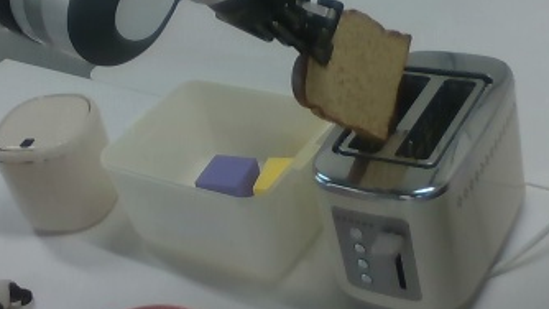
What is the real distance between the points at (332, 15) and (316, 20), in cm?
1.9
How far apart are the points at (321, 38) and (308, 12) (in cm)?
3.7
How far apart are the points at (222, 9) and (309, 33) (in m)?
0.12
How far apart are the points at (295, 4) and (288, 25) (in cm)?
3.5
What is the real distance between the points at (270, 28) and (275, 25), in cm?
3.0
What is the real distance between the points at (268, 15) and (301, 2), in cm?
3.6
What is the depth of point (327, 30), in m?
0.85
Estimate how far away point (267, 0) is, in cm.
81.4
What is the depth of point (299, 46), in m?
0.93
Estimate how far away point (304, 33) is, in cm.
89.3
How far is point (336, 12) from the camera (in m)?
0.85
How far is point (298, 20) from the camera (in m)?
0.86
